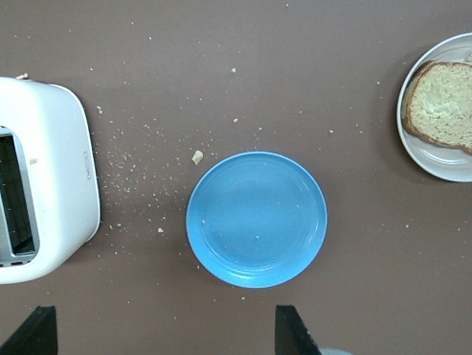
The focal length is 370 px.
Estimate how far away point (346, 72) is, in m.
0.517
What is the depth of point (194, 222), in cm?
53.7
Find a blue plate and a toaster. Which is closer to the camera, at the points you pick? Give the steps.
Blue plate: pixel (257, 217), depth ≈ 54.3 cm
Toaster: pixel (27, 130), depth ≈ 37.7 cm
Compare the depths: 37.7 < 54.3
Closer: toaster
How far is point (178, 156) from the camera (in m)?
0.540
